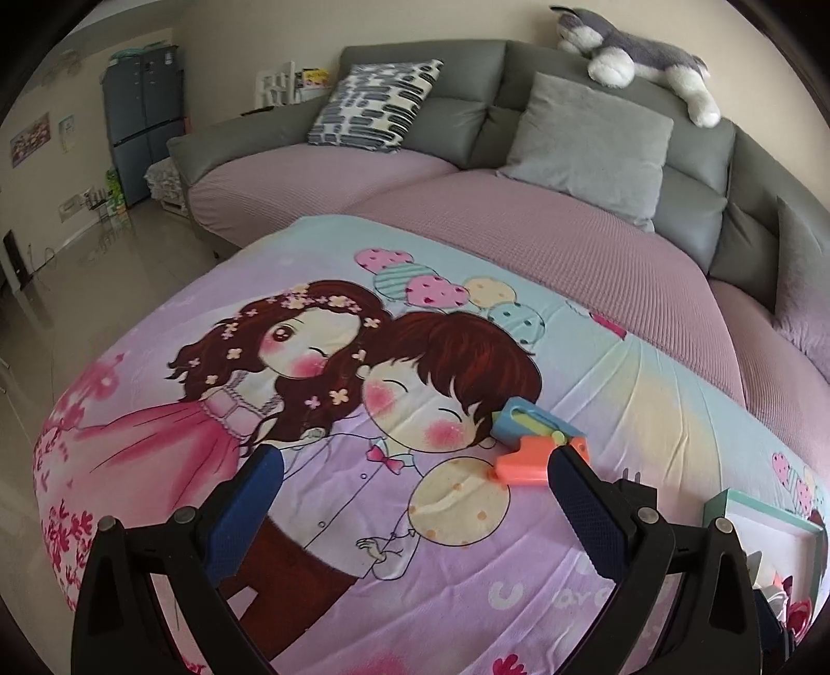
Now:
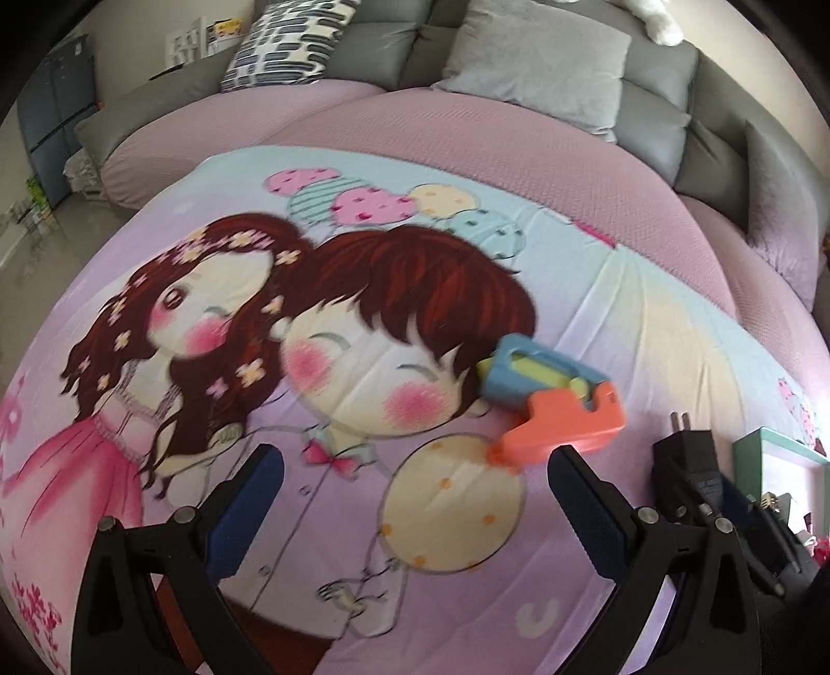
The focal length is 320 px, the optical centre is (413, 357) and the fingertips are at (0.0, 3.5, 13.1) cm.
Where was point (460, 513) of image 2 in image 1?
[463, 508]
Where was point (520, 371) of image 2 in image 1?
[518, 421]
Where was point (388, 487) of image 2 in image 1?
[419, 482]
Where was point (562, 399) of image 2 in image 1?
[543, 443]
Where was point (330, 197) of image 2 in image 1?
[405, 280]
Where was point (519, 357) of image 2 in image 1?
[519, 412]
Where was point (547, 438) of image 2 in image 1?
[527, 466]
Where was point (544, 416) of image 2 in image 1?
[527, 453]
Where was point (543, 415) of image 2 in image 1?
[527, 452]
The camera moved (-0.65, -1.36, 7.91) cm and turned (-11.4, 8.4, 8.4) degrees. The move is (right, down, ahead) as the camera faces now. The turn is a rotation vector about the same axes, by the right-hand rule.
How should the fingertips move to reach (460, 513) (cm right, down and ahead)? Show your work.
Match in image 1: (463, 508)
Lens distortion: small
Corrected for the turn = (463, 508) rotated by (11.4, -8.4, -8.4) degrees = (429, 430)
Parallax in y = 430 − 513 = -83 px
Pixels from centre = 430 − 357 = 73 px
Depth = (focal length × move down − pixels from centre × move ahead) ÷ parallax = (320 × (-1.36) − 73 × 7.91) ÷ (-83) = (-435.2 − 577.43) ÷ (-83) = -1012.63 ÷ (-83) = 12.2 cm
Right of the camera ≈ 2.0 cm
Down from the camera ≈ 6.5 cm
From the fingertips = (right, down, depth) − fingertips = (2.0, 6.5, 12.2) − (0.0, 3.5, 13.1) = (2.0, 3.0, -0.9) cm
Is that point where the fingertips would close? no
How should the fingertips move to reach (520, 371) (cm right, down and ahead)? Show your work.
Match in image 1: (518, 421)
Lens distortion: too large to triangulate
Depth by eye ≈ 14.0 cm
Right of the camera ≈ 4.9 cm
Down from the camera ≈ 0.6 cm
From the fingertips = (right, down, depth) − fingertips = (4.9, 0.6, 14.0) − (0.0, 3.5, 13.1) = (4.9, -2.9, 0.9) cm
Is that point where the fingertips would close? no
